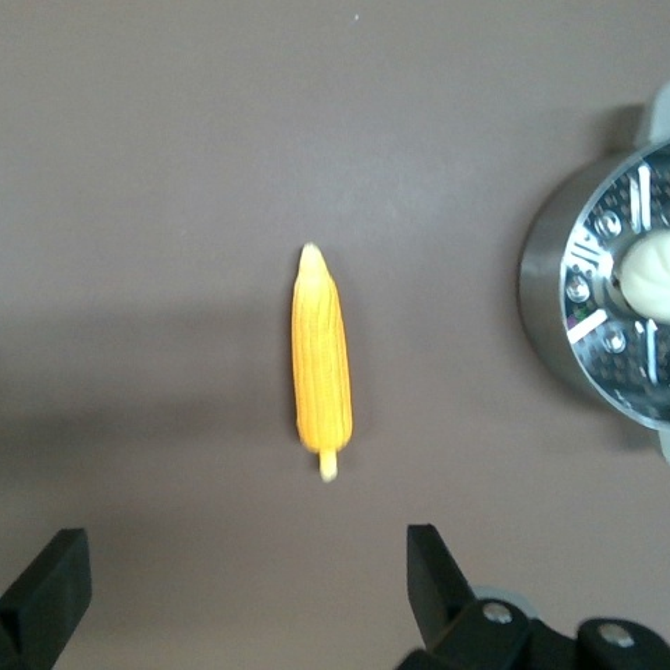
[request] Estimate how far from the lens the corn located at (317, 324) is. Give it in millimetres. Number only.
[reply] 456
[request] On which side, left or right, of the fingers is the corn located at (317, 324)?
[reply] right
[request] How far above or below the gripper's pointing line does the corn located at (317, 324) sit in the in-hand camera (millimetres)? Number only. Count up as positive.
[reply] 36
